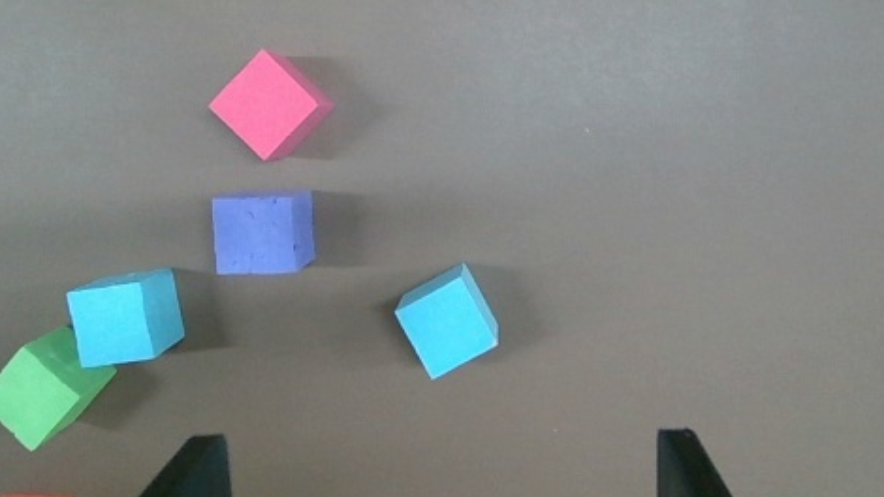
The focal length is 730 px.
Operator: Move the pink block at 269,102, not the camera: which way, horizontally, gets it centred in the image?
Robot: right
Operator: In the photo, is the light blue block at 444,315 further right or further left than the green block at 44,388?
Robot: right
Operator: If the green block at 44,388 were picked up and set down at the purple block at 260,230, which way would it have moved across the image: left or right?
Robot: right
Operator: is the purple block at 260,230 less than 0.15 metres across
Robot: yep
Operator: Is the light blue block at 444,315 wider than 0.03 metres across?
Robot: yep
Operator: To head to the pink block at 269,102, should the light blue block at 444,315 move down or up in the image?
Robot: up
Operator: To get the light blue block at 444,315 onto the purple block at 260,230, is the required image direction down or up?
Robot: up
